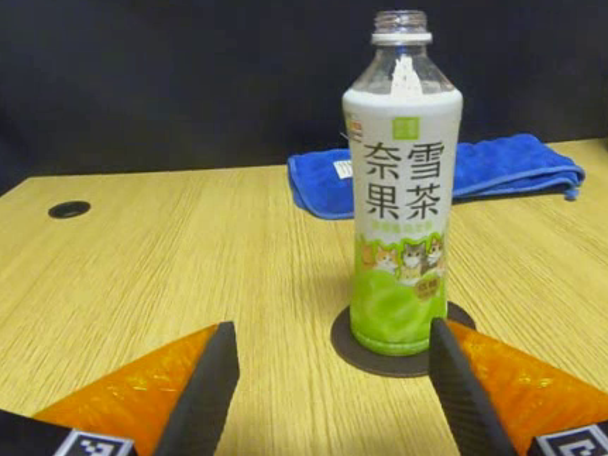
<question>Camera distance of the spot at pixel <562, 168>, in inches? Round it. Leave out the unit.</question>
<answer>20</answer>
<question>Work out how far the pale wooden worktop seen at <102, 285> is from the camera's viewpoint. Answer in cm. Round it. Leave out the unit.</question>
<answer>38</answer>
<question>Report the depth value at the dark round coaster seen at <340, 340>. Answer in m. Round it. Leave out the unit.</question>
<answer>0.31</answer>
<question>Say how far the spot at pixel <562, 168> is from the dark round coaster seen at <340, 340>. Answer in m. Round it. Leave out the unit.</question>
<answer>0.39</answer>
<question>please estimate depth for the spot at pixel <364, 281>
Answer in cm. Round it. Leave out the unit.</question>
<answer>28</answer>
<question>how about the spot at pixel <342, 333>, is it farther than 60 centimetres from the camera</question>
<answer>Nope</answer>
